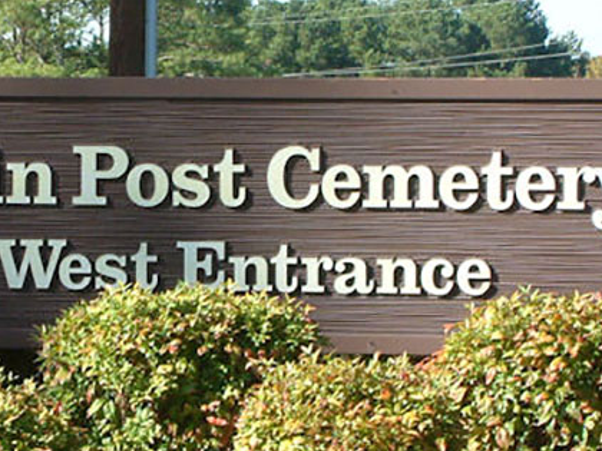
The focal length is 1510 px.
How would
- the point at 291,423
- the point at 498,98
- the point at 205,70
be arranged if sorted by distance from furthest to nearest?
the point at 205,70, the point at 498,98, the point at 291,423

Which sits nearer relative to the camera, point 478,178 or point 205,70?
point 478,178

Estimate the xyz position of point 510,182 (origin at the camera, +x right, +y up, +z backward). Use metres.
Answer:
(1.04, 0.21, -7.57)

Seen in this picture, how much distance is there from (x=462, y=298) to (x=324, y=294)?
2.26 feet

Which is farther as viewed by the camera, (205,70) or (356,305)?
(205,70)

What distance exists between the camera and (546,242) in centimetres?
757

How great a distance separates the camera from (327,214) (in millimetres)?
7649

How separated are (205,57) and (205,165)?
179 feet

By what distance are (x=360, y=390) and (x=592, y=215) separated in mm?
2063

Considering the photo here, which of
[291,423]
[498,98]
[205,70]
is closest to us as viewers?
[291,423]

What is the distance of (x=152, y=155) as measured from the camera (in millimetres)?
7688

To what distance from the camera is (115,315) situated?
22.1ft

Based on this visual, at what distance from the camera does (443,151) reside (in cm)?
760

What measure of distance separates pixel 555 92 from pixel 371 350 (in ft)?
5.13

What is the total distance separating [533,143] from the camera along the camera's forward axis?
7.55 metres

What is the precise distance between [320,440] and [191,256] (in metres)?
2.11

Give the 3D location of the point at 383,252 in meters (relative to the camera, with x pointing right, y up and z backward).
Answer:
(0.41, -0.14, -7.61)

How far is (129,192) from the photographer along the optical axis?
7697 millimetres

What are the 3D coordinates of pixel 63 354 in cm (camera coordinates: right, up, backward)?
(-107, -58, -675)

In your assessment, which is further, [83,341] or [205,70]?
[205,70]

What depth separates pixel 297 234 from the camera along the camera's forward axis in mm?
7647

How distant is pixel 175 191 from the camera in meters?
7.67

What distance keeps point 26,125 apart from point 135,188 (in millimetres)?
662
